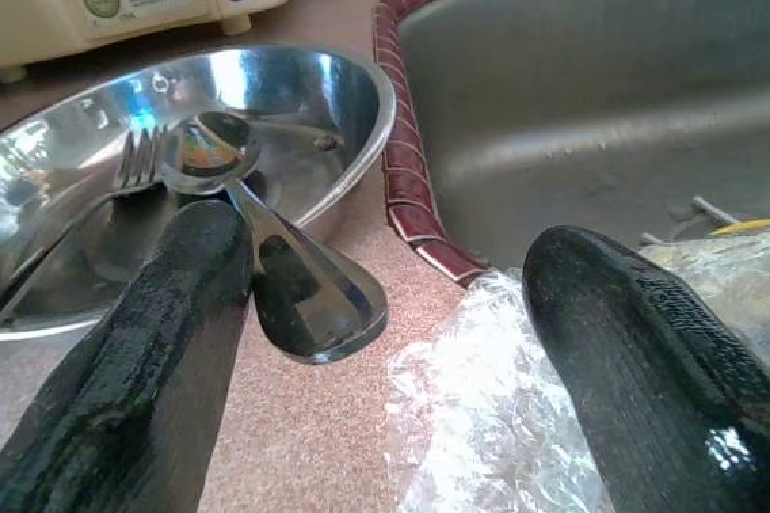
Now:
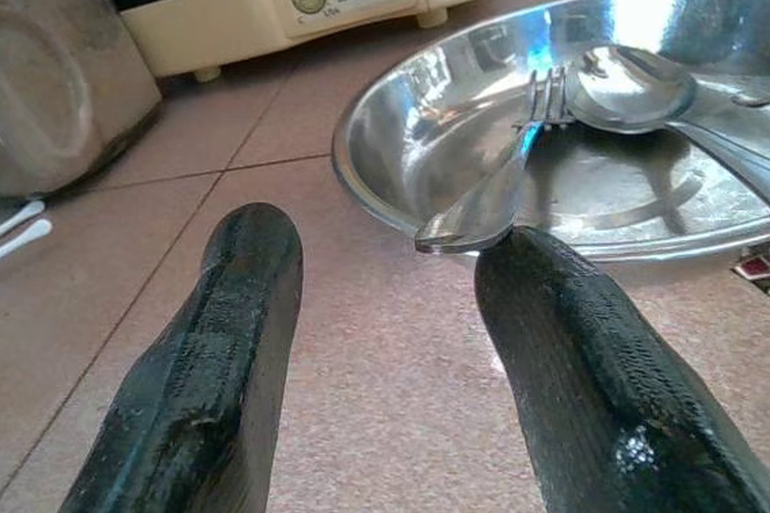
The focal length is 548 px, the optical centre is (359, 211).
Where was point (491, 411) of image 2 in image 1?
hidden
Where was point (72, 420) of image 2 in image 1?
out of view
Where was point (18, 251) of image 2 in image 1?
out of view
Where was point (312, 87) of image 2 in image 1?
hidden
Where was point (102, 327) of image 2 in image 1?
out of view
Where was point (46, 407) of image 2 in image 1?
out of view
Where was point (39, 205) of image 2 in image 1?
out of view
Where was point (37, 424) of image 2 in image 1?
out of view
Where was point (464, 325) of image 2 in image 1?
hidden
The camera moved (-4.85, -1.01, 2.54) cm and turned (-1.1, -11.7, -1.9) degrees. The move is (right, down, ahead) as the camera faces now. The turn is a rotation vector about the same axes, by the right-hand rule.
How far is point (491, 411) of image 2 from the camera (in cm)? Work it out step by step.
Match in image 1: hidden, so can't triangulate
Depth ≈ 12.5 cm
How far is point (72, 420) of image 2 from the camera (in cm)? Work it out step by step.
Match in image 1: out of view, so can't triangulate
Depth ≈ 16.4 cm
